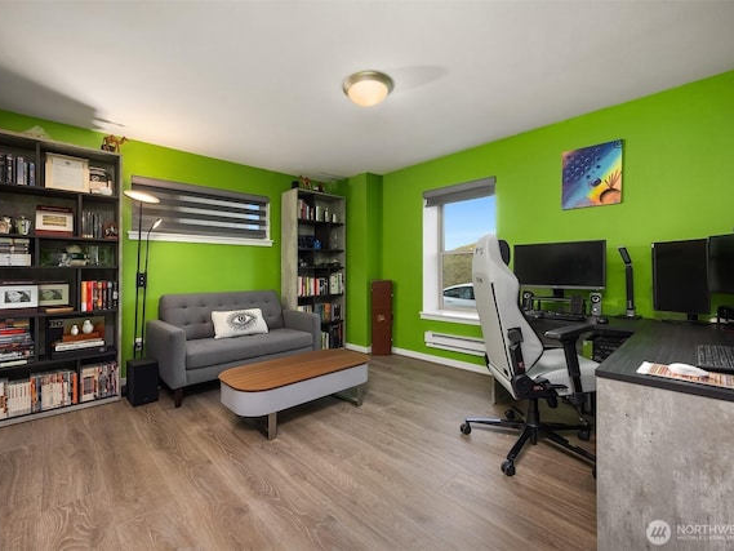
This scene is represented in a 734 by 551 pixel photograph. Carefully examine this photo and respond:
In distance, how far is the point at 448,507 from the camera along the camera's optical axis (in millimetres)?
1574

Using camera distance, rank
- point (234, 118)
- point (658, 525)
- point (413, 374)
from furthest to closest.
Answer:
point (413, 374)
point (234, 118)
point (658, 525)

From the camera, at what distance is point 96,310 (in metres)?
2.61

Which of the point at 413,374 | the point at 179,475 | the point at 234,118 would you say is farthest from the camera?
the point at 413,374

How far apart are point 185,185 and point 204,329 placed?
1.57 meters

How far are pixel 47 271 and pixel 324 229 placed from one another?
2976 mm

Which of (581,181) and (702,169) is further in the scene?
(581,181)

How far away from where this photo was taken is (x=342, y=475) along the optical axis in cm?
179

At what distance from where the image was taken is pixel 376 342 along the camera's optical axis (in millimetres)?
4373

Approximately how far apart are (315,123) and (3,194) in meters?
2.56

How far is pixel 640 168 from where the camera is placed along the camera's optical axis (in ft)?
8.82

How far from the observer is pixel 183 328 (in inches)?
124

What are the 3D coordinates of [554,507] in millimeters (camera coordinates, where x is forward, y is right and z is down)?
(1578, 862, 1078)

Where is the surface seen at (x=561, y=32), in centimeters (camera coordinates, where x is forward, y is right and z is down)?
(190, 108, -136)

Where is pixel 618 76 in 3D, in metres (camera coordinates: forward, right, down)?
(2.36, 1.72, -1.37)

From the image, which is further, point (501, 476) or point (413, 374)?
point (413, 374)

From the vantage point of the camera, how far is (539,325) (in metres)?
2.48

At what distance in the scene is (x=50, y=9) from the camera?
1.60m

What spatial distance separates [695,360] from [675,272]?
4.70 ft

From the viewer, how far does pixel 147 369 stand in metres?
2.65

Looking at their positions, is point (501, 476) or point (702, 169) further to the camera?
point (702, 169)

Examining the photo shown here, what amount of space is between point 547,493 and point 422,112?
2.73 m

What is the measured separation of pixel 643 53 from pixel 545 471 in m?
2.55
